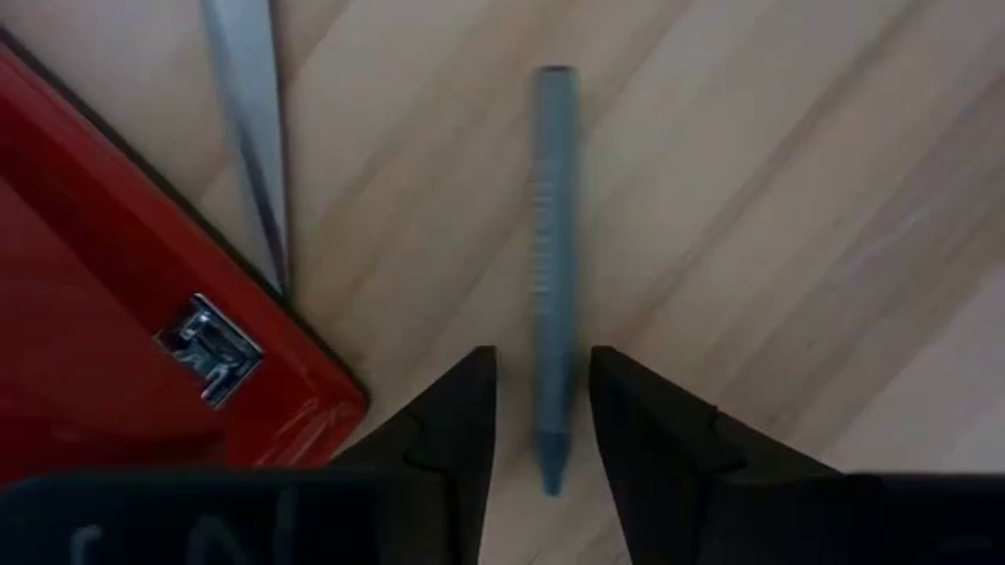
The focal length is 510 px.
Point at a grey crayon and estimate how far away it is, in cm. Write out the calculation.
Location: (550, 236)
Opposite edges: (555, 66), (555, 495)
Size in pixels = 495 - 66 = 429 px
Real size: about 9.0 cm
Depth = focal length * real size / size in pixels = 510 * 9.0 / 429 = 10.7 cm
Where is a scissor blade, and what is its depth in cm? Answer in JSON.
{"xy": [253, 126], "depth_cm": 10.3}
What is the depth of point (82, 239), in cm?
9.0
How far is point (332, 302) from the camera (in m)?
0.107
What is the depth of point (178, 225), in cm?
9.6
